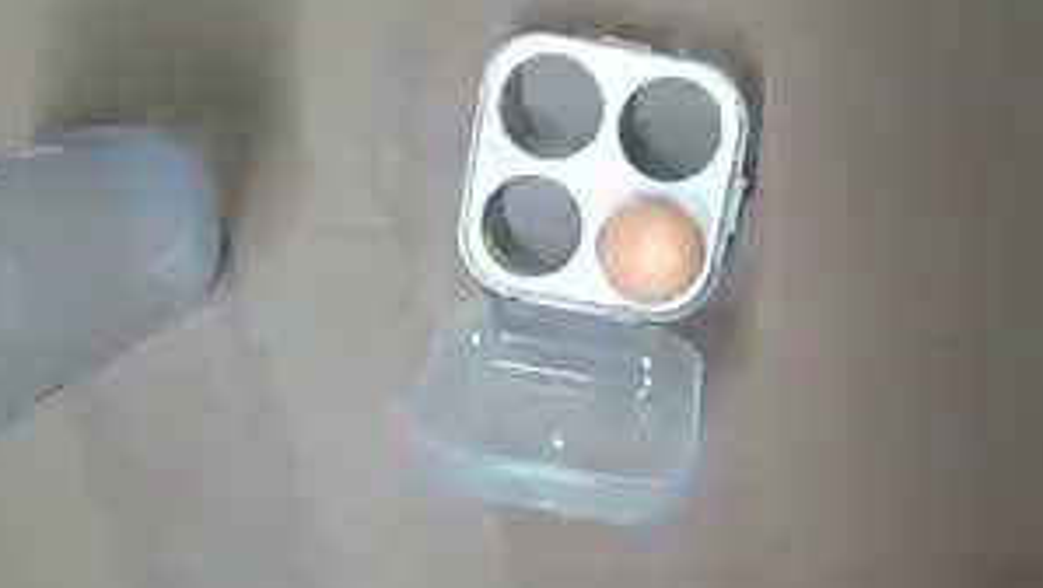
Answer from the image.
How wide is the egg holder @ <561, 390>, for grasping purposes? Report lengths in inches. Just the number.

3.8

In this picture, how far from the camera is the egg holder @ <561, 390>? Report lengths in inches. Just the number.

20.8

